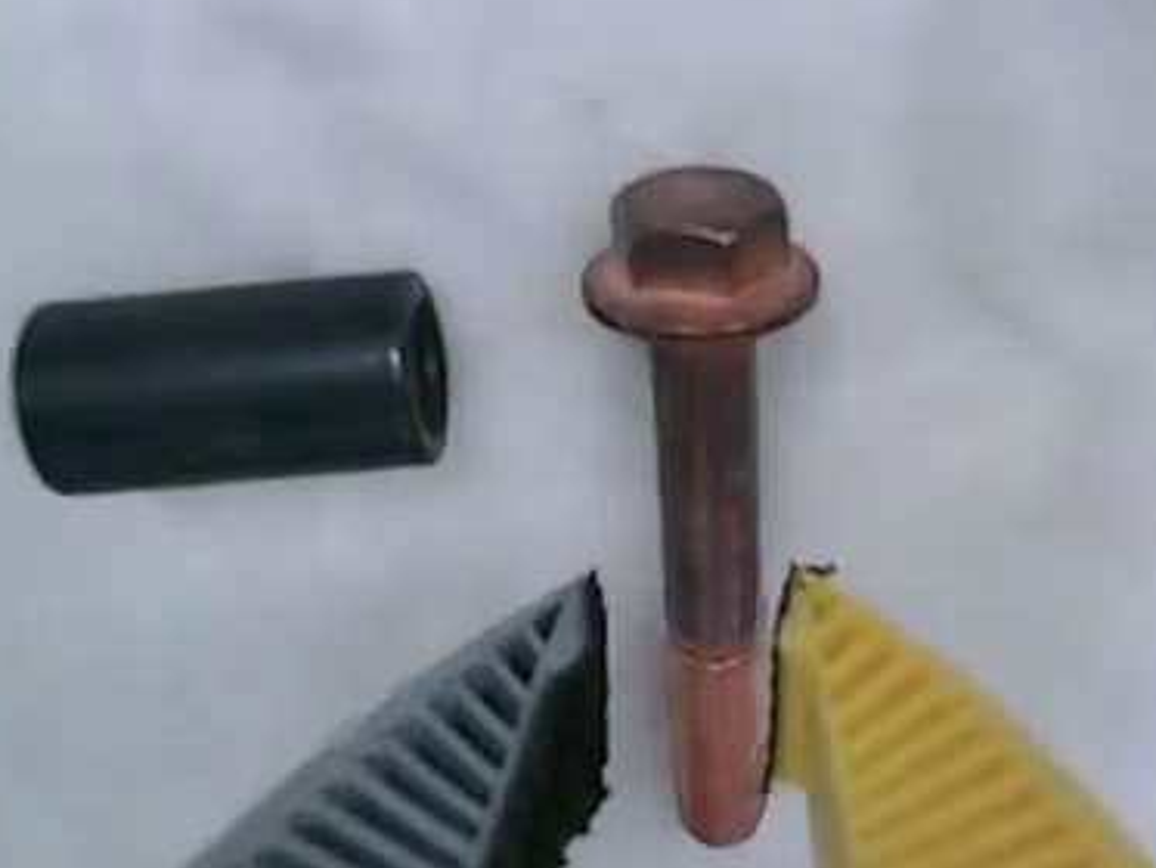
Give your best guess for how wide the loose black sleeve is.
1.8 cm

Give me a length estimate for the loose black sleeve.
3.8 cm

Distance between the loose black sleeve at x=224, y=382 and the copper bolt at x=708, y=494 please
4.4 cm

